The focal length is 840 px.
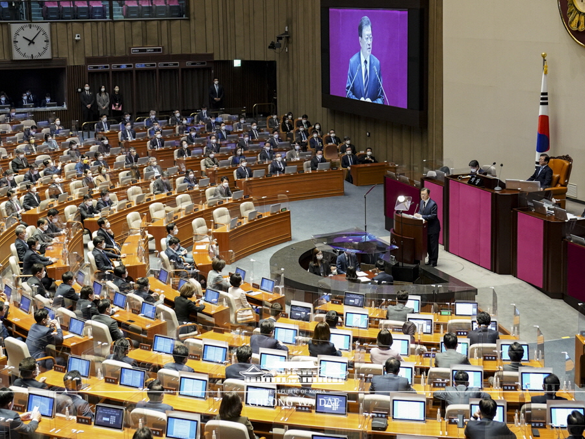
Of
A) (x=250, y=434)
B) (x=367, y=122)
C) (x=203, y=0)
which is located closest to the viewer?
(x=250, y=434)

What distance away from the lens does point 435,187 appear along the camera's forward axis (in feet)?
54.1

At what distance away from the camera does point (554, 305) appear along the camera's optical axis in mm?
13406

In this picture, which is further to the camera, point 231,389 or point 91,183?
point 91,183

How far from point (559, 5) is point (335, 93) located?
369 inches

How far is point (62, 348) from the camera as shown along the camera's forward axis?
32.5ft

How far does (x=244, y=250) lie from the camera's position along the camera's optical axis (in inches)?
657

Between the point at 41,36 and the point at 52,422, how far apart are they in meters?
21.9

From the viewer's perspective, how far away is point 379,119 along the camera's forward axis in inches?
924

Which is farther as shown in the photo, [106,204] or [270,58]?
[270,58]

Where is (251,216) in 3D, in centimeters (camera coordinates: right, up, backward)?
(-83, 5, -1693)

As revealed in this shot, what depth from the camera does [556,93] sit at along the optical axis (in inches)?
668

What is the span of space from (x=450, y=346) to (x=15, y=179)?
1180 centimetres

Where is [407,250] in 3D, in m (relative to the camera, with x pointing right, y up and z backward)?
(2.04, -0.54, -14.88)

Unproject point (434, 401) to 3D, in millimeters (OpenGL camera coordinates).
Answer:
(1347, -1726, -7948)

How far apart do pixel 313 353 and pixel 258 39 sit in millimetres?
21331

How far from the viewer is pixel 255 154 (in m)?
23.1

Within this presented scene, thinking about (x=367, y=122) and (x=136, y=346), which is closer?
(x=136, y=346)

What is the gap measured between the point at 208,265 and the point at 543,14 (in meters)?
8.70

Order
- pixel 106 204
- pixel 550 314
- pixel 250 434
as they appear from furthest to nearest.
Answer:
1. pixel 106 204
2. pixel 550 314
3. pixel 250 434

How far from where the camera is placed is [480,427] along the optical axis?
22.8 ft

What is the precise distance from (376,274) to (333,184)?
26.6ft

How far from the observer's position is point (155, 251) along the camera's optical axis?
1645 centimetres
